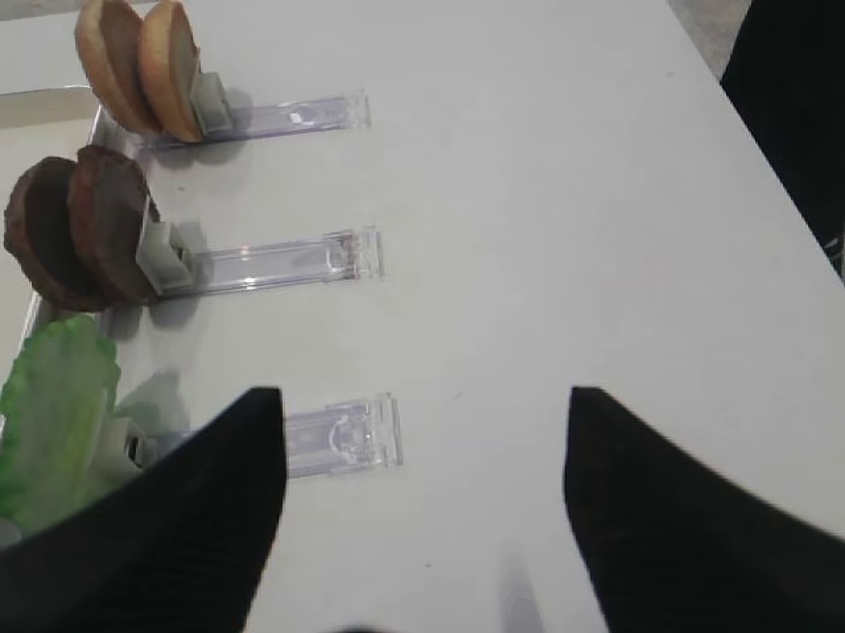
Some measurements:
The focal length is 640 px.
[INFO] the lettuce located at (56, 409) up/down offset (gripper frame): Down: 7.6 centimetres
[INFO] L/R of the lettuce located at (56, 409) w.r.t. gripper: Left
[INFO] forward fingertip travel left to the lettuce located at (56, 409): 13.2 centimetres
